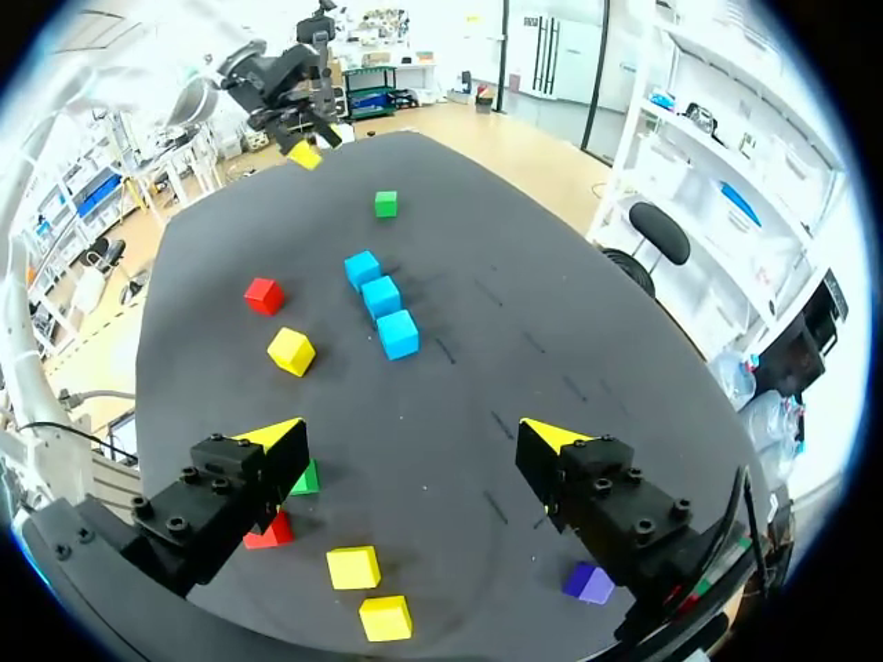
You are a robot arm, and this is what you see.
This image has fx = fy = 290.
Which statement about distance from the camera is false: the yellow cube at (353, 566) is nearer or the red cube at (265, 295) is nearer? The red cube is nearer.
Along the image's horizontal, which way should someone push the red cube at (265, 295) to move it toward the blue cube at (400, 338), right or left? Right.
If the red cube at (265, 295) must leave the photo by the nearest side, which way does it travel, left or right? Left.
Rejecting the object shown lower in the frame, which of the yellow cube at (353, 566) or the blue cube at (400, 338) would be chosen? The blue cube.
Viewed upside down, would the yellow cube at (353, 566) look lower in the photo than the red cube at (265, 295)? No.
